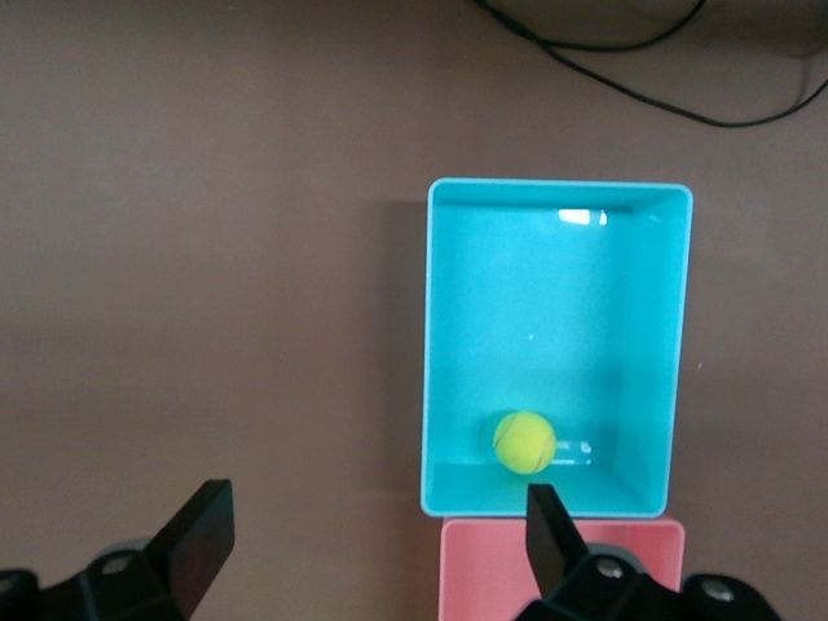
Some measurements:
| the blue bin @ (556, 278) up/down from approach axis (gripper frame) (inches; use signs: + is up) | 2.0 |
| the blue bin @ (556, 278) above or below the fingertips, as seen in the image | above |
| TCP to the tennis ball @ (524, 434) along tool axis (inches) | 14.0 |
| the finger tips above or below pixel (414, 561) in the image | above |
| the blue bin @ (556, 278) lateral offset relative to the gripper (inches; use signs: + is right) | 6.7 |
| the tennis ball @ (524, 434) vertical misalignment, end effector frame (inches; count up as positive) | -4.4 |
